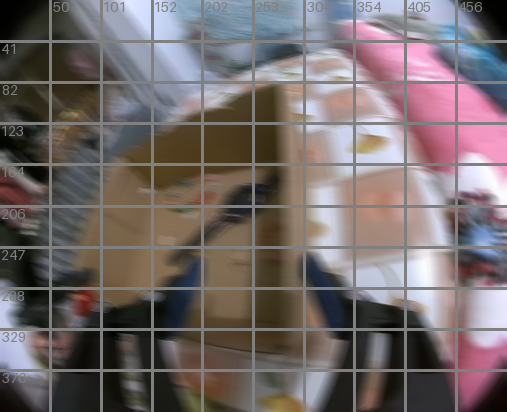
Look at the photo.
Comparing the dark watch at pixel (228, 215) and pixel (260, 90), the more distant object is the dark watch at pixel (228, 215).
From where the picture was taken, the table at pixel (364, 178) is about 19.2 centimeters away.
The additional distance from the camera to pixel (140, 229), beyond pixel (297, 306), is 20.0 centimeters.
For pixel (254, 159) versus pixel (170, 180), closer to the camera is pixel (254, 159).
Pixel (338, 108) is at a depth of 26.2 centimeters.
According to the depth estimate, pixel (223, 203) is 26.7 centimeters from the camera.
